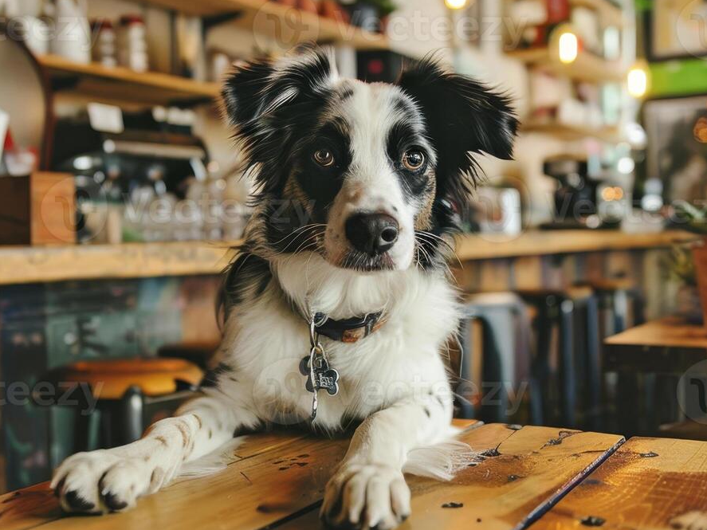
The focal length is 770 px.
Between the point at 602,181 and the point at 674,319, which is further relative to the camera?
the point at 602,181

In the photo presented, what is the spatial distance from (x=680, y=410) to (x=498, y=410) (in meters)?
0.65

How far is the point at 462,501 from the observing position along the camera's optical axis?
3.00ft

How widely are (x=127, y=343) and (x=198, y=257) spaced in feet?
1.31

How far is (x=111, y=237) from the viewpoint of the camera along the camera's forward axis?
2589 millimetres

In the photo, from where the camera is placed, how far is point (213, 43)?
4.06 meters

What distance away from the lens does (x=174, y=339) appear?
8.21ft

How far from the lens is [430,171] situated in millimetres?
1551

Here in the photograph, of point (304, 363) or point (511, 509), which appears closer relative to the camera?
point (511, 509)

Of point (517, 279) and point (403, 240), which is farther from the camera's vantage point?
point (517, 279)

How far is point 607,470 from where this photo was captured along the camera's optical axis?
1024 millimetres

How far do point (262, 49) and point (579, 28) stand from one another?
13.5ft

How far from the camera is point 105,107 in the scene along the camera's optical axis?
3.26 metres

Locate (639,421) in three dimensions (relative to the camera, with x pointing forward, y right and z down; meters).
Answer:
(2.56, 0.93, 0.51)

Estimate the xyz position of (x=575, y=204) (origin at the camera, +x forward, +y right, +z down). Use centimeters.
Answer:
(571, 163, -45)

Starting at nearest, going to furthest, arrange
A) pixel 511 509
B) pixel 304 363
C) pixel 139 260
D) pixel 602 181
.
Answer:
pixel 511 509 → pixel 304 363 → pixel 139 260 → pixel 602 181

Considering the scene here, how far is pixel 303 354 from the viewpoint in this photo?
131 cm

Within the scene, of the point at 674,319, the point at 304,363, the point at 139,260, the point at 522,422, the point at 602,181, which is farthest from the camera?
the point at 602,181

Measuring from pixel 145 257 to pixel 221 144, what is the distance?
222 cm

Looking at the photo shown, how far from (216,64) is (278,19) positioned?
17.8 inches

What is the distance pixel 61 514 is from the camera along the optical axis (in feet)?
2.96

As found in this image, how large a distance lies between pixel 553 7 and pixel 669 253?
5003 mm

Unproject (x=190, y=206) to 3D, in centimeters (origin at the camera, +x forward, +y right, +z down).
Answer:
(277, -59, -21)
